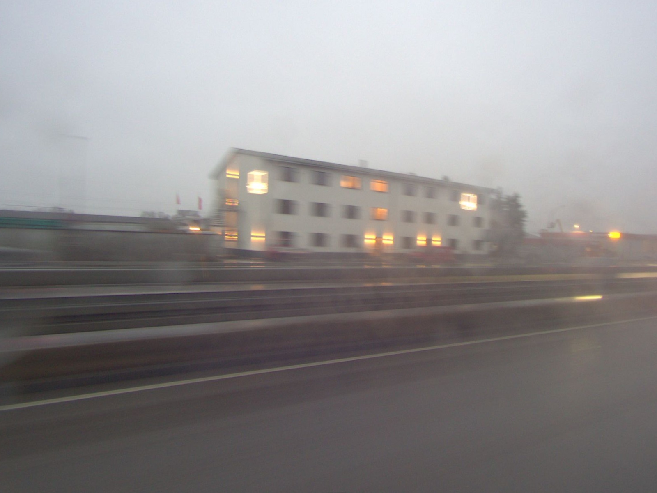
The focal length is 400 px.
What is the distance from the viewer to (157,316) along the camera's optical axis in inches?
211

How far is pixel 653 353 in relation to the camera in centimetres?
588

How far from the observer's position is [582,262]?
10971 mm

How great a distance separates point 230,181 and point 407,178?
19.8 meters

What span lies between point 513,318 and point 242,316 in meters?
5.80

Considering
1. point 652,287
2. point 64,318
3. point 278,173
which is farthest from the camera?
point 278,173

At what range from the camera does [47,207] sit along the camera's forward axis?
88.2 feet

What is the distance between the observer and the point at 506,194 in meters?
57.0

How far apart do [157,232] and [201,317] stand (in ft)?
83.3

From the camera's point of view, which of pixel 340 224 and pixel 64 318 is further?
pixel 340 224

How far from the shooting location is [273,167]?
37204mm

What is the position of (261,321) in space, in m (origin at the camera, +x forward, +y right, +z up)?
(7.17, -1.18, -1.28)

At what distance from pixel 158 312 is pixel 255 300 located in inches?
52.6

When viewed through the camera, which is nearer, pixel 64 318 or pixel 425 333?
pixel 64 318

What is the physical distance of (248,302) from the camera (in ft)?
19.7

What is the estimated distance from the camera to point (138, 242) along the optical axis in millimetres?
28142

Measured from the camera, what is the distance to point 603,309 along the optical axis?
1018cm

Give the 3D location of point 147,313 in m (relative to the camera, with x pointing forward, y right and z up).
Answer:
(5.32, -2.35, -0.84)

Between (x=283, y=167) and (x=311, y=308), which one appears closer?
(x=311, y=308)

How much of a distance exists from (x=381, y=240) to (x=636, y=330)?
36846 mm

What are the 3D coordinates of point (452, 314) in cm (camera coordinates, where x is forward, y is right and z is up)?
(871, 271, -141)

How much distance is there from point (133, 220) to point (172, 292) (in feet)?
99.8

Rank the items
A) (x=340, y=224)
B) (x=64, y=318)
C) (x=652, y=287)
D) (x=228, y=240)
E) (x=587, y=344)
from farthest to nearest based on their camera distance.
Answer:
(x=228, y=240)
(x=340, y=224)
(x=652, y=287)
(x=587, y=344)
(x=64, y=318)
